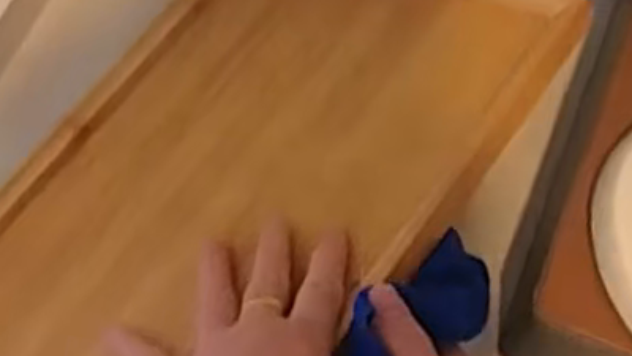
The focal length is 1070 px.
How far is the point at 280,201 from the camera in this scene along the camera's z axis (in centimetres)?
50.2

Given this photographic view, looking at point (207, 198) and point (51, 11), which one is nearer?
point (207, 198)

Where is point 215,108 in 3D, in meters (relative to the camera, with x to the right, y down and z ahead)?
(-0.052, -0.036, 0.553)

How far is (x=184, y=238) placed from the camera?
0.501 metres

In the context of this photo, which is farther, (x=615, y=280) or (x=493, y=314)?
(x=493, y=314)

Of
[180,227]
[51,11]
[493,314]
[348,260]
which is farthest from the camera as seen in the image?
[51,11]

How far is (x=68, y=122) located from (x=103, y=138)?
26 mm

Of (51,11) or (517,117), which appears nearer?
(517,117)

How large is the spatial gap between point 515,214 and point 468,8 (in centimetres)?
11.7

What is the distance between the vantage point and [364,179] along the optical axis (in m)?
0.497

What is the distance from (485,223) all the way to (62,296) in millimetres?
226

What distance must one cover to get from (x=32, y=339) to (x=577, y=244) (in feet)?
0.842

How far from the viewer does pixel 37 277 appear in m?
0.509

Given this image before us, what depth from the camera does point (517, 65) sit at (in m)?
0.503

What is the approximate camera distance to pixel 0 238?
1.742ft

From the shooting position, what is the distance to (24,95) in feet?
2.020

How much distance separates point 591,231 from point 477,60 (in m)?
0.096

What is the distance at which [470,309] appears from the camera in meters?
0.460

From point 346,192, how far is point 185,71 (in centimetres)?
13.2

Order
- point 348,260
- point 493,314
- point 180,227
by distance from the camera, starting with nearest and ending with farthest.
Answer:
point 348,260, point 180,227, point 493,314

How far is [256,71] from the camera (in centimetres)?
56.0

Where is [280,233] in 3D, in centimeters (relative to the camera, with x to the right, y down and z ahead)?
(-1.6, 2.5, 48.3)

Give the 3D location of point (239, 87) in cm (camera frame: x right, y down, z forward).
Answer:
(-4.0, -4.7, 55.7)
